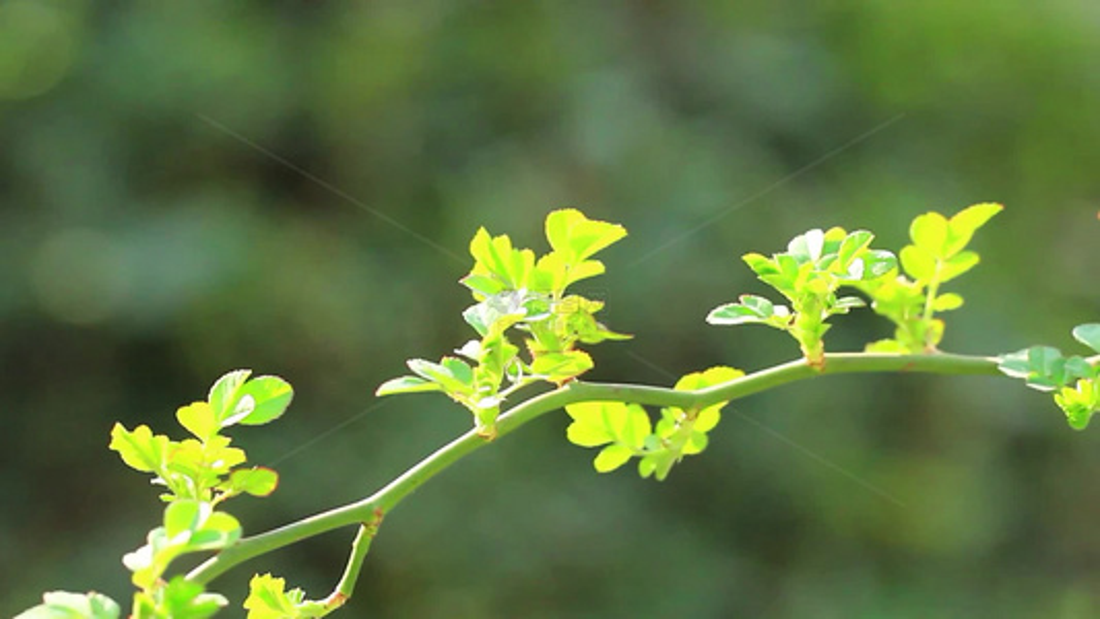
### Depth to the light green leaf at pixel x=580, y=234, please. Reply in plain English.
Relative to the camera, the light green leaf at pixel x=580, y=234 sits at a depth of 33.8 centimeters.

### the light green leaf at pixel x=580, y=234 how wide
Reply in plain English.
The true width of the light green leaf at pixel x=580, y=234 is 0.9 centimeters.

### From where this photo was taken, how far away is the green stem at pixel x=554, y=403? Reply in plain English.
The distance between the lens and the green stem at pixel x=554, y=403 is 32.2 centimeters.

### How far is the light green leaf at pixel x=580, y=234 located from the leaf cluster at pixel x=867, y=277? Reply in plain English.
A straight line from the light green leaf at pixel x=580, y=234 to the leaf cluster at pixel x=867, y=277 would be 5.4 centimeters long.

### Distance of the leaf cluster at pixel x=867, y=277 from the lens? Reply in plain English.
Measured from the camera, the leaf cluster at pixel x=867, y=277 is 32.7 centimeters away.

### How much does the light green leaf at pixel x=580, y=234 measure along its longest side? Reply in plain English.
The overall length of the light green leaf at pixel x=580, y=234 works out to 1.4 centimeters.

